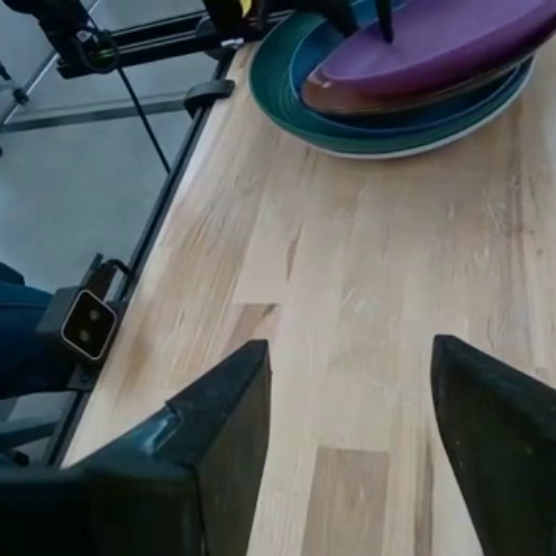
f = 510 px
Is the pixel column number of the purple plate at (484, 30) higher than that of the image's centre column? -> Yes.
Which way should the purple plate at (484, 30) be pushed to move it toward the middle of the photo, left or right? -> Left.
